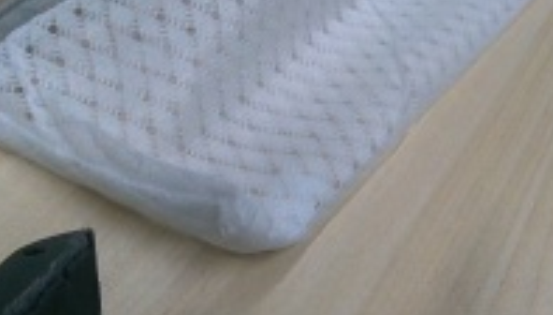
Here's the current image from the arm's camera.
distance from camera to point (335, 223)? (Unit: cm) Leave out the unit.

13.5

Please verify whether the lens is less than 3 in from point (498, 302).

no

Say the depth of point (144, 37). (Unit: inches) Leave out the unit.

5.9

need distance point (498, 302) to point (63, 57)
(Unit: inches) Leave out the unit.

4.4

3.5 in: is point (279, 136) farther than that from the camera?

yes

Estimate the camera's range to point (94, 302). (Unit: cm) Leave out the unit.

8.6

